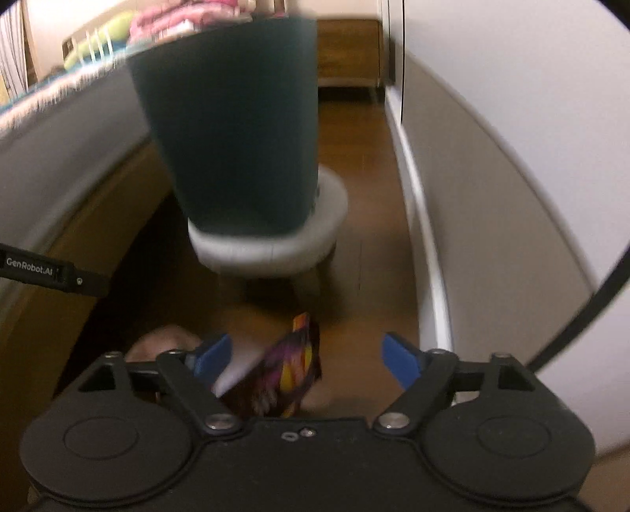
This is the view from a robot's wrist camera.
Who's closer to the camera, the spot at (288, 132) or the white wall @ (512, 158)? The nearer one is the white wall @ (512, 158).
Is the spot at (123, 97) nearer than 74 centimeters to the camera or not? Yep
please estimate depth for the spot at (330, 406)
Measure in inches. I'd estimate 16.7 inches.
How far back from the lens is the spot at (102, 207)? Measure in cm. About 35.9 centimeters from the camera.
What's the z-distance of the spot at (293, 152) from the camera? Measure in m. Its depth is about 0.301 meters.
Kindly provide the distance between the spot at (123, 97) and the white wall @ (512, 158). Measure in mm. Roughly 567 millimeters.
